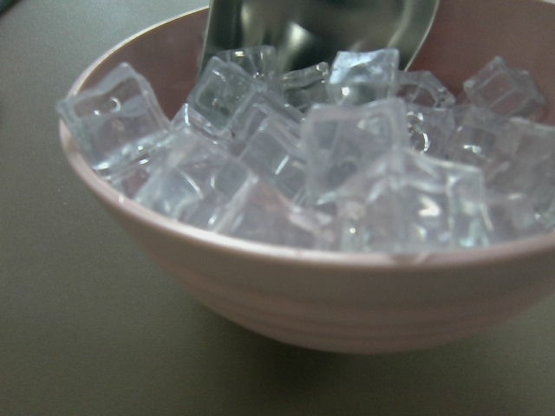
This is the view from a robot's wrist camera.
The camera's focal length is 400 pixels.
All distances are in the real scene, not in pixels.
Quick check: how far is pixel <527, 246> from pixel <397, 362>?
Answer: 123 mm.
Please give distance of pixel <242, 42> from pixel <183, 350>.
Answer: 145 mm.
Say the depth of pixel <397, 362>.
Answer: 190 mm.
distance pixel <73, 329> and pixel <466, 319>
Answer: 167 mm.
Of pixel <55, 16> and pixel <242, 42>, which has the smaller depth?
Answer: Pixel <242, 42>.
